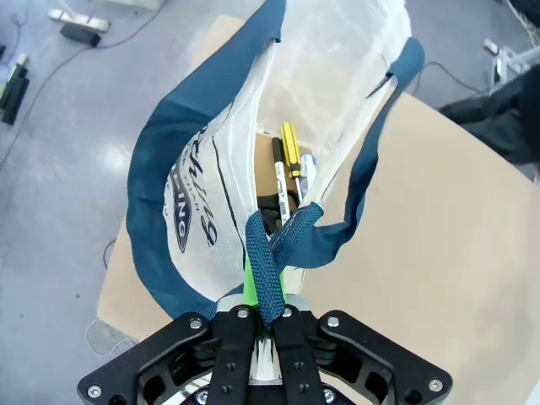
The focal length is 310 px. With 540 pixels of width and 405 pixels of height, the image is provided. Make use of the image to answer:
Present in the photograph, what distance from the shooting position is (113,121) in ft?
4.396

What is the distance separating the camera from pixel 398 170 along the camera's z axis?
0.495m

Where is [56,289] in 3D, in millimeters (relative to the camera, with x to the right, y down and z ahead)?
(-1160, 451, 1327)

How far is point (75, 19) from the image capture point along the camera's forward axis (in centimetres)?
127.8

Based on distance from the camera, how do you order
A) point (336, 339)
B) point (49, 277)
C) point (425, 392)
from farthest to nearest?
point (49, 277), point (336, 339), point (425, 392)

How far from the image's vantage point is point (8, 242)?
1313 millimetres

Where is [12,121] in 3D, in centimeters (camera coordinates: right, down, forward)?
(-154.8, -50.9, 130.6)

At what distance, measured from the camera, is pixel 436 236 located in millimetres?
501

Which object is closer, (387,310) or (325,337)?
(325,337)

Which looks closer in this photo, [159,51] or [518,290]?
[518,290]

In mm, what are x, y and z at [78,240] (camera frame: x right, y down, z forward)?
(-970, 169, 1335)

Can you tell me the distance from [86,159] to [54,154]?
0.228m

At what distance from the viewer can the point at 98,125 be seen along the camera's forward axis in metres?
1.336

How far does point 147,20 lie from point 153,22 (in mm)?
41

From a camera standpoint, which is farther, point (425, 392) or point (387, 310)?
point (387, 310)

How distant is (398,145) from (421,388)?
48.9 centimetres

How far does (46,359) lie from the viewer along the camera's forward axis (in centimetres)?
132.0

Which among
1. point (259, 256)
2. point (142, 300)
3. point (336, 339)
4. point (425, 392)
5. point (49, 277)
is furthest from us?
point (49, 277)

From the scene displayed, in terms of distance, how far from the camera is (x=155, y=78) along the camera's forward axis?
1.347 metres

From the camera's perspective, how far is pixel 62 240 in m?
1.331

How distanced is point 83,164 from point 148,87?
0.509m

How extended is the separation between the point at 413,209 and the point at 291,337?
47.3cm

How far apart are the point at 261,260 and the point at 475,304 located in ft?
1.992
